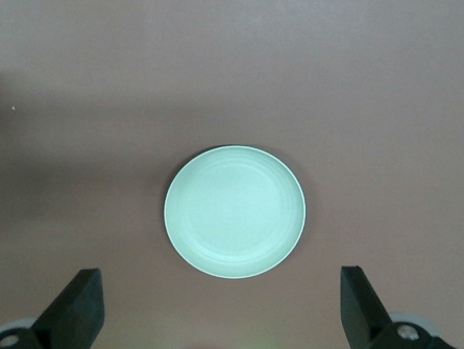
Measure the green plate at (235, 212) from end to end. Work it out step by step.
True size ~ 22.7 cm
Edge pixels: (164, 212), (306, 212)
Size in pixels = 306 - 164 = 142 px
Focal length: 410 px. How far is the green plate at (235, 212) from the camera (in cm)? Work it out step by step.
Depth = focal length * true size / size in pixels = 410 * 22.7 / 142 = 65.5 cm
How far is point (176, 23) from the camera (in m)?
0.602
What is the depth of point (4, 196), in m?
0.647
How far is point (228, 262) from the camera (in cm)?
67.1
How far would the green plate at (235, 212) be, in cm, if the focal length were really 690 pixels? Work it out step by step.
Depth = focal length * true size / size in pixels = 690 * 22.7 / 142 = 110.3 cm
